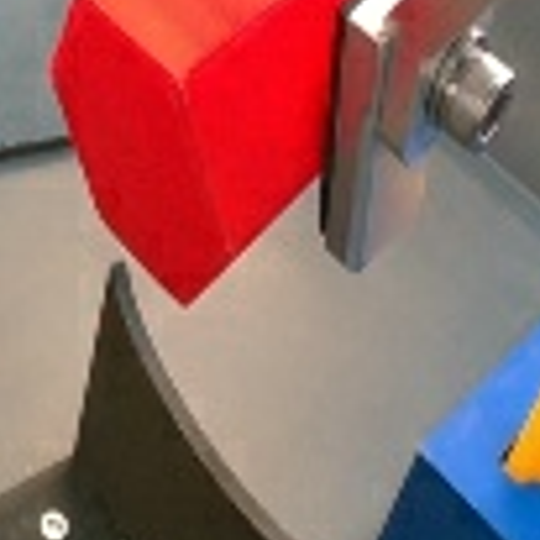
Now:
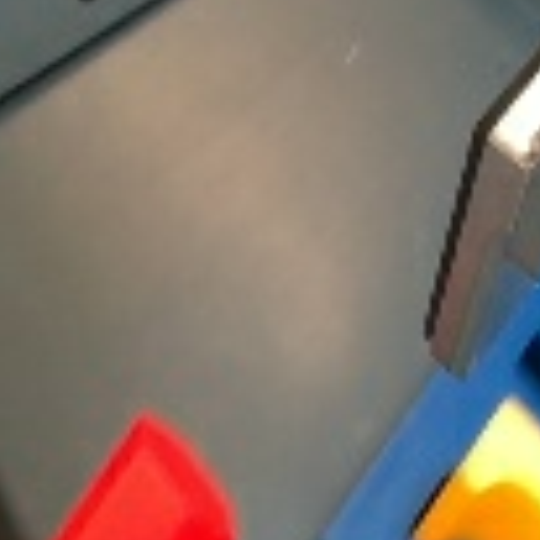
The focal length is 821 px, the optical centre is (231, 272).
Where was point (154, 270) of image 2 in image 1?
[222, 288]
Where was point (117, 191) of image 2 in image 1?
hidden
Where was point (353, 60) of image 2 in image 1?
hidden
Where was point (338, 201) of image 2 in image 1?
[382, 282]
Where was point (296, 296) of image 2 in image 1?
[351, 337]
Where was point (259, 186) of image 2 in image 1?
[312, 255]
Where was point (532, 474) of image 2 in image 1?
out of view
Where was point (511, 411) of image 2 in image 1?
out of view
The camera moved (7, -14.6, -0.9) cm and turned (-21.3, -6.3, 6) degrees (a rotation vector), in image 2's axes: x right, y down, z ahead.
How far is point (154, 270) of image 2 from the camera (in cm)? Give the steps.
Same point in image 1: (222, 288)
Lens distortion: small
Corrected for the turn = (222, 288) rotated by (21.3, 6.3, -6) degrees = (301, -34)
Parallax in y = -34 - 270 = -304 px
Pixels from centre = -34 - 272 = -306 px
Depth = (focal length × move down - pixels from centre × move ahead) / parallax = (821 × (-14.6) - (-306) × (-0.9)) / (-304) = (-11986.6 - 275.4) / (-304) = -12262 / (-304) = 40.3 cm
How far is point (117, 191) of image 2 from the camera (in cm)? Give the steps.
Same point in image 1: hidden, so can't triangulate
Depth by eye ≈ 41.3 cm
